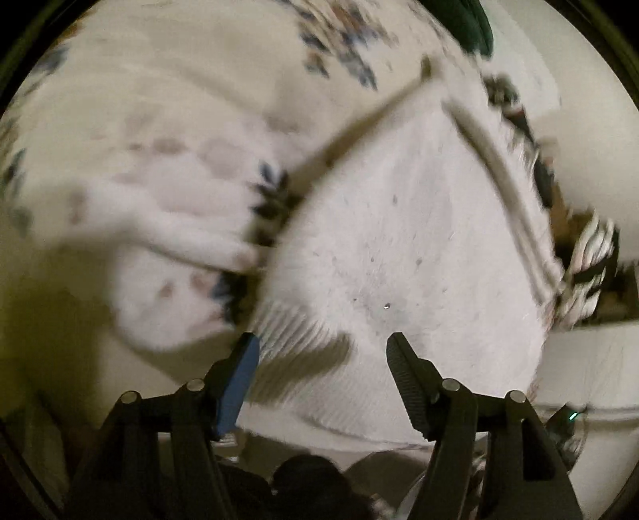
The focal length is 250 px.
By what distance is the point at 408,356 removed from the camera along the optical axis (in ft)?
0.310

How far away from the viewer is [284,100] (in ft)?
0.389

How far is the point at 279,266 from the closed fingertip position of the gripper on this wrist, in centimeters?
4.9

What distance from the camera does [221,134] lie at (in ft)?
0.340

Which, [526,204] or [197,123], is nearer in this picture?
[197,123]

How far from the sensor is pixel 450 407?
62 mm

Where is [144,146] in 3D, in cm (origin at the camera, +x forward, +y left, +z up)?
(8.4, 8.8, 6.2)

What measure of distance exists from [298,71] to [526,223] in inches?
14.03

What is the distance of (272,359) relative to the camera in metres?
0.111

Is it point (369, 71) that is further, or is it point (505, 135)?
point (505, 135)

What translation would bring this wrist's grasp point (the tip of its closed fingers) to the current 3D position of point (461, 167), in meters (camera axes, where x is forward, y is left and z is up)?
(0.065, -0.134, 0.138)

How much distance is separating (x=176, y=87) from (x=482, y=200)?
0.283 meters

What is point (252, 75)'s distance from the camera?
0.108m

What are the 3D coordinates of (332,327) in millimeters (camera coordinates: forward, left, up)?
(116, -4, -26)

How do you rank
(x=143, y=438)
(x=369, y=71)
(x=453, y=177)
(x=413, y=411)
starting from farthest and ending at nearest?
(x=453, y=177) → (x=369, y=71) → (x=413, y=411) → (x=143, y=438)

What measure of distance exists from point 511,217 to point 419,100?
209 millimetres

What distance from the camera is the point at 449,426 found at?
5.5 centimetres

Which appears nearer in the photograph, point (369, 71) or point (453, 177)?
point (369, 71)

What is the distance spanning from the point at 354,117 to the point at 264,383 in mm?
170

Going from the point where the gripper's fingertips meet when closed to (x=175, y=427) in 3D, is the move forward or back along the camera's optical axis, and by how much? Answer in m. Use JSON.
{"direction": "back", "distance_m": 0.079}

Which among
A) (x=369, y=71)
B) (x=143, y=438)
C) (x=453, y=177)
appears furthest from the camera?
(x=453, y=177)

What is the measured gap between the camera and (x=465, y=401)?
0.206ft

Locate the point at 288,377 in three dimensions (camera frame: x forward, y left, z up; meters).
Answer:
(0.112, 0.017, -0.051)

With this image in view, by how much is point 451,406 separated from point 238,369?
3.00 inches

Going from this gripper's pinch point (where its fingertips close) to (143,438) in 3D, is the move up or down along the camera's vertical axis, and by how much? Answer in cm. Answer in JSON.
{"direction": "down", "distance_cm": 2.1}

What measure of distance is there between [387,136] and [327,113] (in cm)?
4.3

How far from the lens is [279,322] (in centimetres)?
10.9
